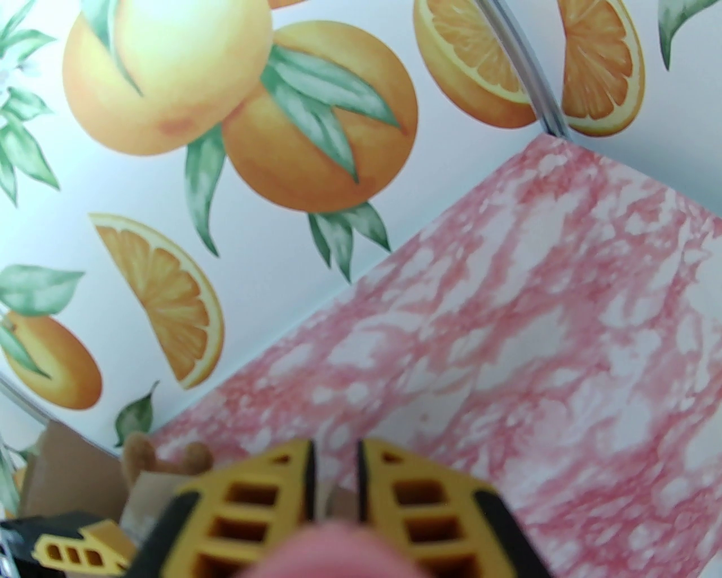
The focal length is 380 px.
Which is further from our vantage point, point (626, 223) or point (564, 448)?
point (626, 223)

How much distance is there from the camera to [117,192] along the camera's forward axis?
45.9 cm

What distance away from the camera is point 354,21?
1.337 ft

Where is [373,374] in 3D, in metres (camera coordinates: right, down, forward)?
(0.040, 0.119, 0.424)

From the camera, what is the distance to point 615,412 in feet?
0.71

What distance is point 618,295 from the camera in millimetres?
274

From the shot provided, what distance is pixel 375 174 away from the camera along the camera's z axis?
52.3 centimetres

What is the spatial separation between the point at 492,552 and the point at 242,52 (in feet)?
1.67

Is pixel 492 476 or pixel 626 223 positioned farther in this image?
pixel 626 223

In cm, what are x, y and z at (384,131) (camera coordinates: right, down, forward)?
(6.4, -19.3, 49.2)

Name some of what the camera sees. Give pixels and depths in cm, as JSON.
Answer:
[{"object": "blurred pink handle", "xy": [338, 547], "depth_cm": 4.6}]

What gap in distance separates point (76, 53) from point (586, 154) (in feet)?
2.37

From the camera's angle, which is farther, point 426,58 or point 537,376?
point 426,58

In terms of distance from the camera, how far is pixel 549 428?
0.818 feet

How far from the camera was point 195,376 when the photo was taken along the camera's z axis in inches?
25.37

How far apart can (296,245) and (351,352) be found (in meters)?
0.18

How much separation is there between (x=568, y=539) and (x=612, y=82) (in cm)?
49.0

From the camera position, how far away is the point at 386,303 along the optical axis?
0.49m
